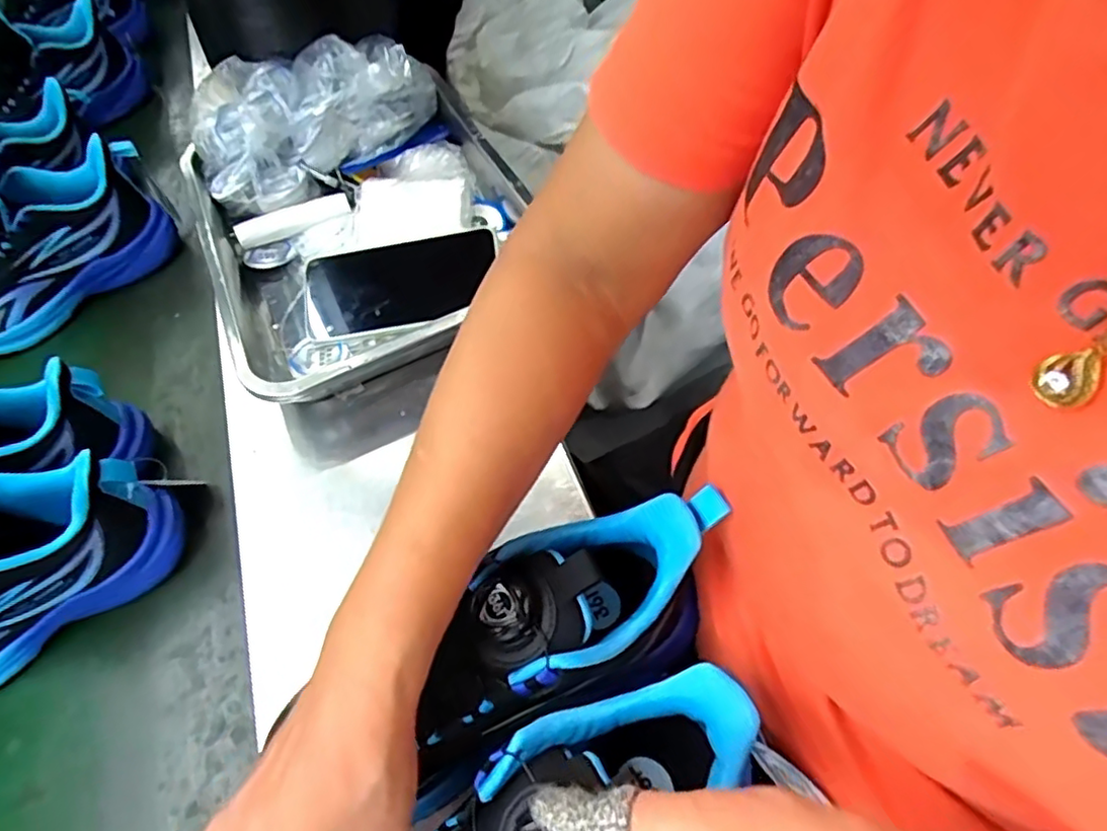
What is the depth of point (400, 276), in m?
0.50
